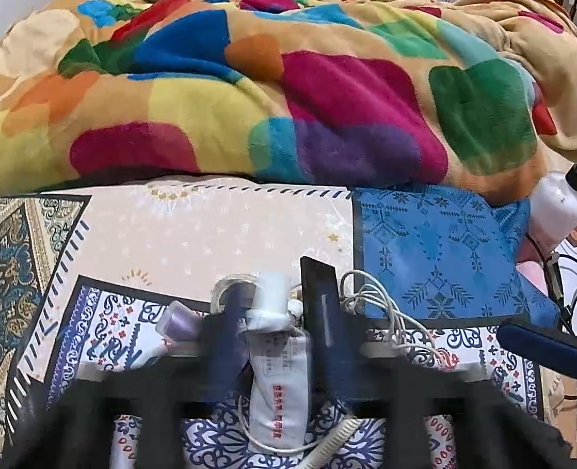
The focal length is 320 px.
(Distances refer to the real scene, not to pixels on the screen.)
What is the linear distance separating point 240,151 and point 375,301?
18.3cm

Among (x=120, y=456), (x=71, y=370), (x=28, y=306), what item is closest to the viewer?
(x=120, y=456)

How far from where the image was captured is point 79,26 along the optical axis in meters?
0.36

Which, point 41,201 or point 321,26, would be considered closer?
point 41,201

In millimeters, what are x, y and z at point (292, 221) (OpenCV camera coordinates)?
(3, -9, 229)

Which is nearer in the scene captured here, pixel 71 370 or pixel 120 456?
pixel 120 456

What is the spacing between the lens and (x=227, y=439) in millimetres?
145

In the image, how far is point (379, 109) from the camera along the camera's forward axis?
27.2 centimetres

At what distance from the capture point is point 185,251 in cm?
21.3

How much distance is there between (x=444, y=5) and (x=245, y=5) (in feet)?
1.57

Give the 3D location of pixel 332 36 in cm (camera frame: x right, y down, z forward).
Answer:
(4.8, -20.8, 28.7)

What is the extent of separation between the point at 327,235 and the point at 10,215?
12.26 inches

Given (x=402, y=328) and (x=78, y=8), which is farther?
(x=78, y=8)

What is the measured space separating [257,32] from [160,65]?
123 mm

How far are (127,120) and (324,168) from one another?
0.20 meters

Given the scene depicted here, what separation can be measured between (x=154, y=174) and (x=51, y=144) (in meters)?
0.12

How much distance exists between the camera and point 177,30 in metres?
0.32

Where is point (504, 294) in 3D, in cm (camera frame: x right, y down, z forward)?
(16.1, 4.8, 19.5)

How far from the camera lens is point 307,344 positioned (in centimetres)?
12.9

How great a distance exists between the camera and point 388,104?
0.911ft

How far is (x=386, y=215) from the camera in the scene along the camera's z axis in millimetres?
235

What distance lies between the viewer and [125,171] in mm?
282

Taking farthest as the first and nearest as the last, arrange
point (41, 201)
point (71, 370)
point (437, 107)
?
point (437, 107)
point (41, 201)
point (71, 370)
